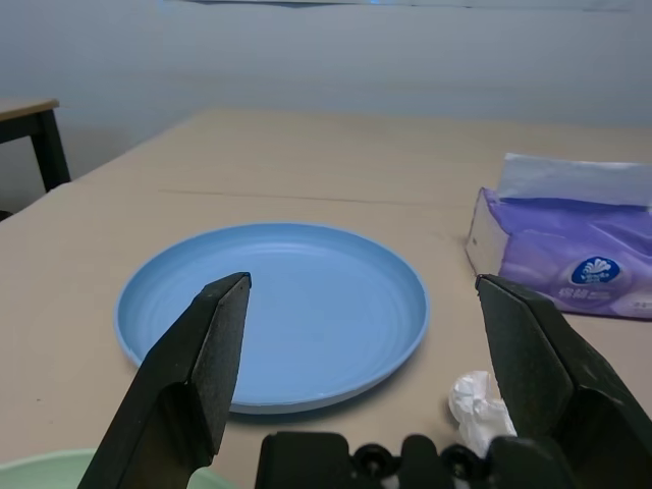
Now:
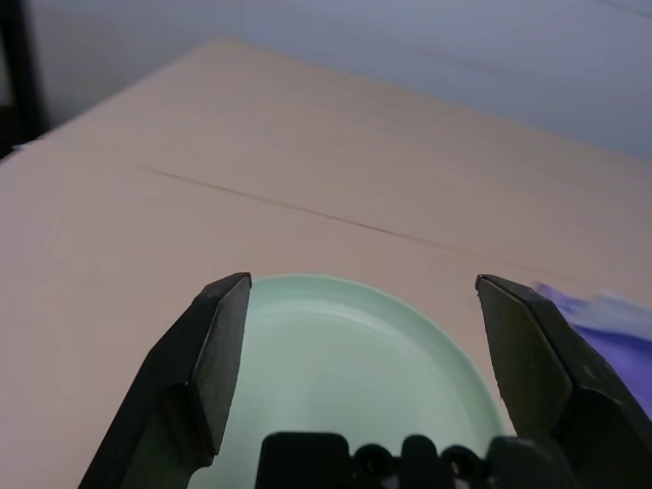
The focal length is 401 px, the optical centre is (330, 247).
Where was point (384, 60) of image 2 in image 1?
[364, 102]
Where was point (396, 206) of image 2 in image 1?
[373, 185]
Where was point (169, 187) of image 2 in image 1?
[171, 198]
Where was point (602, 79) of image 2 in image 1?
[569, 72]
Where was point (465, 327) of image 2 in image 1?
[438, 249]
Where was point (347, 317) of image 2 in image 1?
[322, 244]
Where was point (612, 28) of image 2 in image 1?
[562, 26]
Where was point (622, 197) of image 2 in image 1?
[603, 154]
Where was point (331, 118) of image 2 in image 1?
[313, 142]
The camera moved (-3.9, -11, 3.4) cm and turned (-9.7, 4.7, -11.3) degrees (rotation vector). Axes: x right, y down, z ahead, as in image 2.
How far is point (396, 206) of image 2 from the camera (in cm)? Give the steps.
In image 1: (373, 185)
Lens distortion: small
With the camera's turn undone = (373, 185) rotated by (9.7, -4.7, 11.3) degrees = (360, 121)
Shift in y = 121 − 206 = -85 px
Pixels from centre = 121 − 247 = -126 px
Depth = (focal length × move down − pixels from centre × move ahead) ÷ shift = (401 × (-11) − (-126) × 3.4) ÷ (-85) = (-4411 − (-428.4)) ÷ (-85) = -3982.6 ÷ (-85) = 46.9 cm
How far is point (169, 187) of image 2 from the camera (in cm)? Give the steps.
In image 1: (171, 198)
Lens distortion: small
With the camera's turn undone = (171, 198) rotated by (9.7, -4.7, 11.3) degrees = (145, 87)
Shift in y = 87 − 187 = -100 px
Pixels from centre = 87 − 247 = -160 px
Depth = (focal length × move down − pixels from centre × move ahead) ÷ shift = (401 × (-11) − (-160) × 3.4) ÷ (-100) = (-4411 − (-544)) ÷ (-100) = -3867 ÷ (-100) = 38.7 cm
